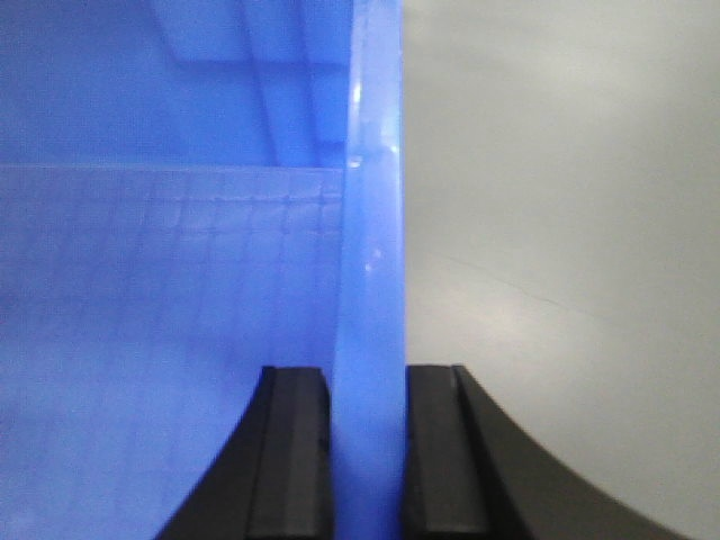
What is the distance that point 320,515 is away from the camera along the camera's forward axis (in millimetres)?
79

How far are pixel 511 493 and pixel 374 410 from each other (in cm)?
3.9

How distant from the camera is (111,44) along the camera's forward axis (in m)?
0.271

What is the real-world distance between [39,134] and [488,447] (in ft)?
1.073

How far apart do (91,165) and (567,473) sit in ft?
1.066

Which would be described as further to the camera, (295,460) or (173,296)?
(173,296)

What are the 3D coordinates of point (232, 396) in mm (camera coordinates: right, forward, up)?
(-62, 269, -71)

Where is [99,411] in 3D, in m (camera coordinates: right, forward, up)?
(-0.128, 0.273, -0.079)

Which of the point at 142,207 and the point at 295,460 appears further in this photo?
the point at 142,207

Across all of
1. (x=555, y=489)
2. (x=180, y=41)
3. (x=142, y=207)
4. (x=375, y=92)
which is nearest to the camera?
(x=555, y=489)

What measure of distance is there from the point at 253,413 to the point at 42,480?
0.722 ft

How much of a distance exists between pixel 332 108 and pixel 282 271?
0.094 metres

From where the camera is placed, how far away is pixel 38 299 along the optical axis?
30.7 cm

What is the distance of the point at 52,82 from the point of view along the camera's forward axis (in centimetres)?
29.0

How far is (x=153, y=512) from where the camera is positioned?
0.824 feet

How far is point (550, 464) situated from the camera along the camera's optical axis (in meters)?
0.080

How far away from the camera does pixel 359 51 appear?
0.549ft

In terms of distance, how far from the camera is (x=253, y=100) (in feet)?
0.930

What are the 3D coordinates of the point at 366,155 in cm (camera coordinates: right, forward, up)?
(0.1, 14.2, 2.4)

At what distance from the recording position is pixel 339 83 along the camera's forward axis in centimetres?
27.8

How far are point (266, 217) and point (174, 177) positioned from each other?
0.190 ft

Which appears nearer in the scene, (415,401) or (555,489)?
(555,489)

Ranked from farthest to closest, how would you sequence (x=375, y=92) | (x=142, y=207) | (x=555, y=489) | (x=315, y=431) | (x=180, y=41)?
(x=142, y=207) > (x=180, y=41) > (x=375, y=92) > (x=315, y=431) > (x=555, y=489)
